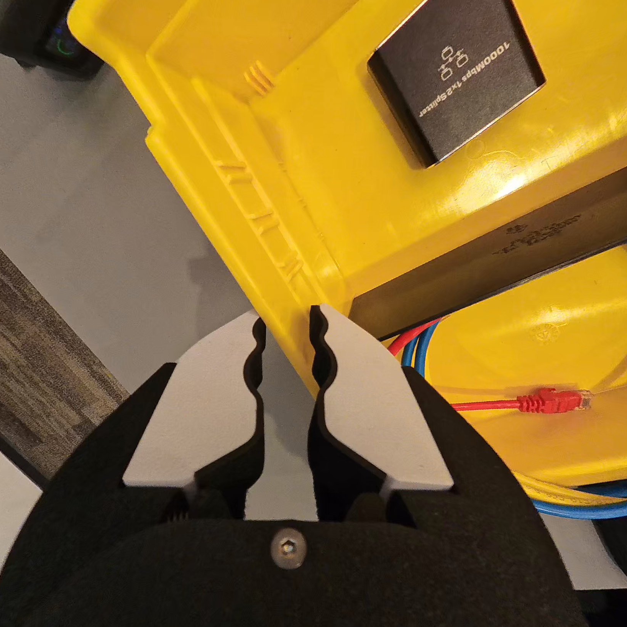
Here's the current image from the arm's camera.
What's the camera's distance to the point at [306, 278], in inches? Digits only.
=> 6.2
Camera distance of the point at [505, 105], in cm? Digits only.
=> 14.7
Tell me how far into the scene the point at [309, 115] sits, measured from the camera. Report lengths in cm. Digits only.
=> 17.9
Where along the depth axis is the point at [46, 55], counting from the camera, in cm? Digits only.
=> 15.5
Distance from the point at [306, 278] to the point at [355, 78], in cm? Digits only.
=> 10.7
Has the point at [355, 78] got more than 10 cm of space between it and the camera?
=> Yes.
